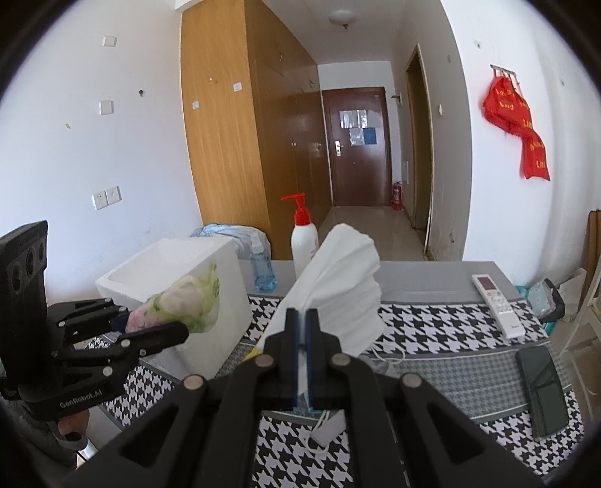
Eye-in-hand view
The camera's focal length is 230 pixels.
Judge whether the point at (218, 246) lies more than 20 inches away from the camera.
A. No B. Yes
A
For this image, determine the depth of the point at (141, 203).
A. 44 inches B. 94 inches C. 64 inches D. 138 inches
A
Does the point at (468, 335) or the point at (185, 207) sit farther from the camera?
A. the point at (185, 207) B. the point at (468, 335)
A
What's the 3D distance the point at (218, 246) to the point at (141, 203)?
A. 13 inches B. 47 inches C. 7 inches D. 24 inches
B
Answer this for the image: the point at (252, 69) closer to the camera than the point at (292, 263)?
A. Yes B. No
B
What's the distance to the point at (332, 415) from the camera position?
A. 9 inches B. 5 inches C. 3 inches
A
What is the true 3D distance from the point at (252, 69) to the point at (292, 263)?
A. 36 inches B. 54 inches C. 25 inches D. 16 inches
B
